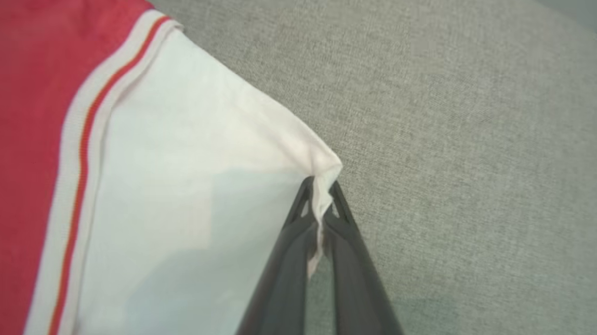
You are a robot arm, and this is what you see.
sensor-to-point (290,128) distance - 11.4cm
point (184,66) camera distance - 11.8cm
point (347,242) observed depth - 7.2cm
depth at point (310,70) - 12.9cm
point (418,283) distance to camera - 12.2cm
closer to camera (point (70,305) vs point (559,243)) - Point (70,305)
